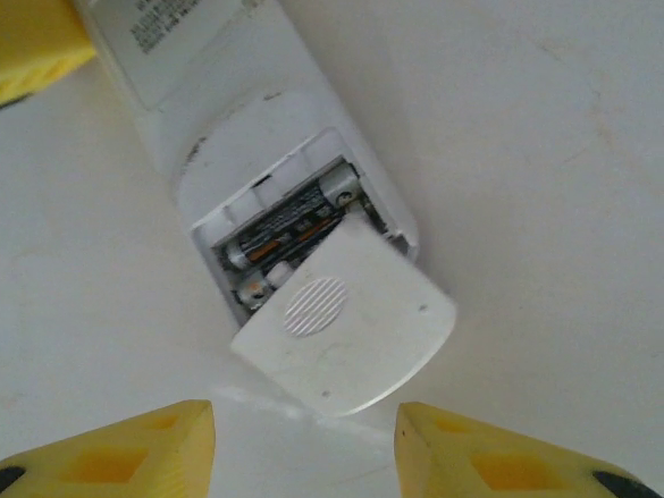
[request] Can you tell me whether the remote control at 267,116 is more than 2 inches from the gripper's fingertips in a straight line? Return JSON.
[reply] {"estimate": true}
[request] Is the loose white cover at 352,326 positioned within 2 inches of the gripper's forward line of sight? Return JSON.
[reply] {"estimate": true}
